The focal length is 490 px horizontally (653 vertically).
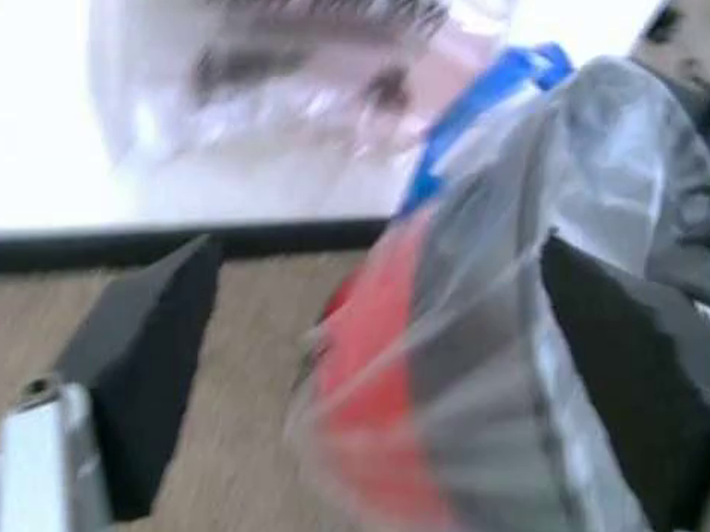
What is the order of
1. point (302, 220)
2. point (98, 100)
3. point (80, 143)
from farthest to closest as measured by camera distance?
point (302, 220)
point (80, 143)
point (98, 100)

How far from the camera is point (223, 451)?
1.714 feet

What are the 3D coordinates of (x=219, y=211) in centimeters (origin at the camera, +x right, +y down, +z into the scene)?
(-15.9, -4.8, 57.1)

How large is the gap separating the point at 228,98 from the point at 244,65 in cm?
2.7

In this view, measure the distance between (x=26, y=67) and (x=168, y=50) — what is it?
0.123 m

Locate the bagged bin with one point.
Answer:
(522, 348)

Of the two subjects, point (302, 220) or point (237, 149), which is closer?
point (237, 149)

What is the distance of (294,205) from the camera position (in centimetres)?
61.9

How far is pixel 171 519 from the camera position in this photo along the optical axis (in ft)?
1.543

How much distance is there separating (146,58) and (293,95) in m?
0.142

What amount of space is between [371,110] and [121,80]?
243 millimetres

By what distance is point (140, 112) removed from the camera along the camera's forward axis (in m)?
0.374

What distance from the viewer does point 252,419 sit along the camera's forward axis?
1.814ft

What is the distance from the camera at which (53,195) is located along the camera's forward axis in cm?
46.3

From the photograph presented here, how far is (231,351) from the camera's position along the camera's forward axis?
1.908ft

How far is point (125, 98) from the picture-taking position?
36.1 cm

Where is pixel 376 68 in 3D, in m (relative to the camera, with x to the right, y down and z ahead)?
(0.021, -0.145, 0.480)

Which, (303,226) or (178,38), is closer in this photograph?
(178,38)
